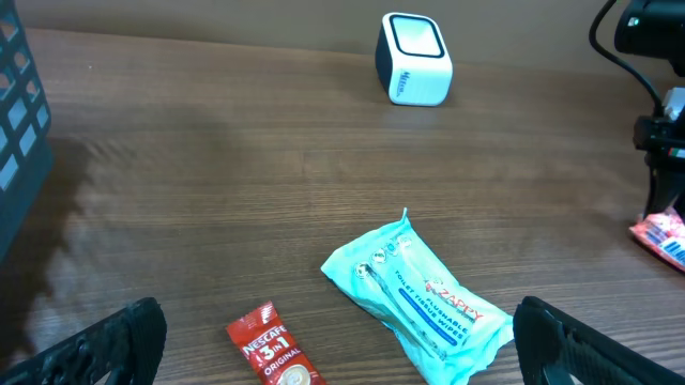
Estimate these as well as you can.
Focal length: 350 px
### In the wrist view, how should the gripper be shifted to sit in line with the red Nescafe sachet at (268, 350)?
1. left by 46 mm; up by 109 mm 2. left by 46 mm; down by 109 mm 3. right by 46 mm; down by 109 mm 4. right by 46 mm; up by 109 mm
2.

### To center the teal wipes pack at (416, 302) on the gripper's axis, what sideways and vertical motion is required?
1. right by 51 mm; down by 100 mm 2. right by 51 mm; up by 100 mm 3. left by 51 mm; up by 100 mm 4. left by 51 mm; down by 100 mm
1.

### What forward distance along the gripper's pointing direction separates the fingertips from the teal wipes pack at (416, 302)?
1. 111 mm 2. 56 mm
1.

